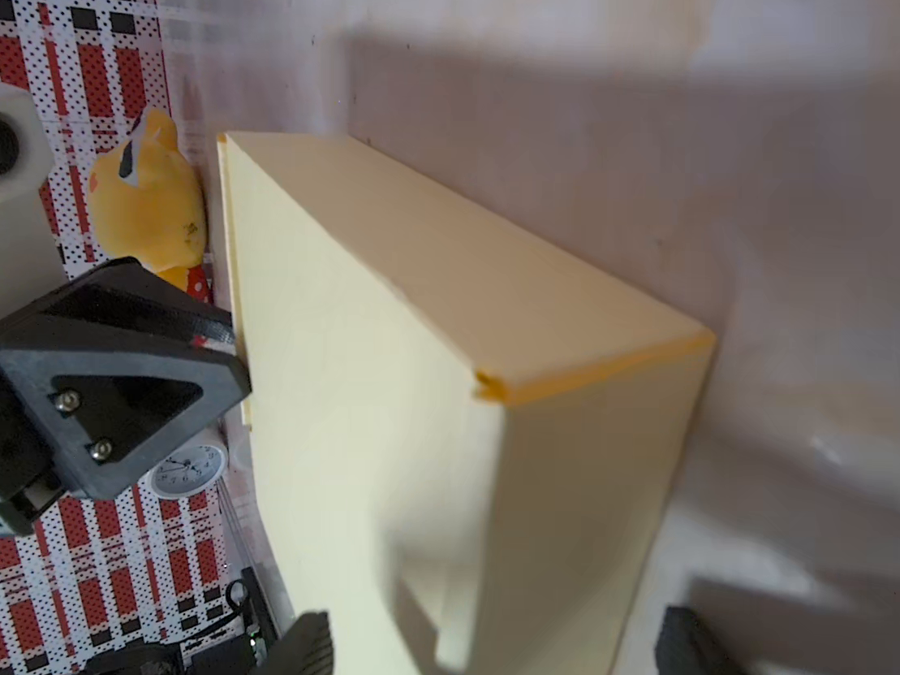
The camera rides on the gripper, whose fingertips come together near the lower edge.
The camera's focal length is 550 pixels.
Does reaching the yellow plush toy seen at x=144, y=188 mean moving the hand left or right?
left

Moving forward 28 centimeters along where it's aimed, does the hand stay short of the yellow plush toy seen at x=144, y=188?
yes

